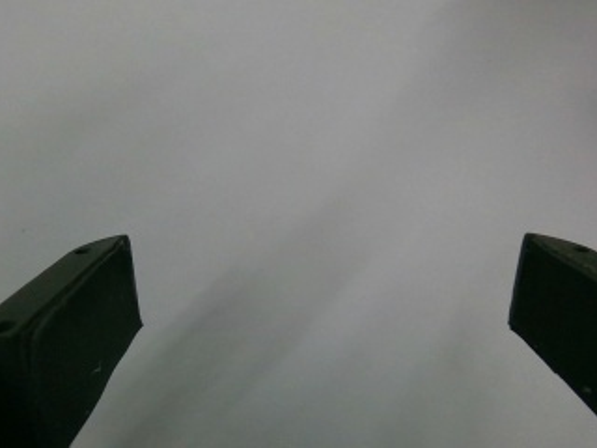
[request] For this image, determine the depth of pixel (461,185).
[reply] 18.2 cm
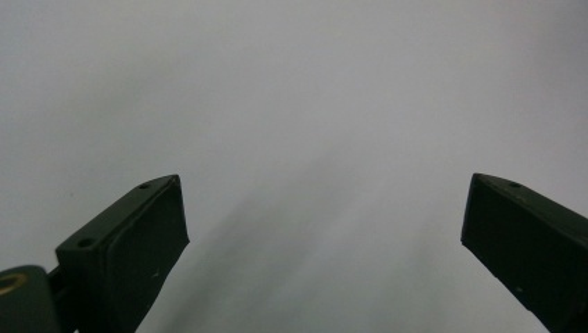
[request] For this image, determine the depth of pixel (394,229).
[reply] 15.1 cm
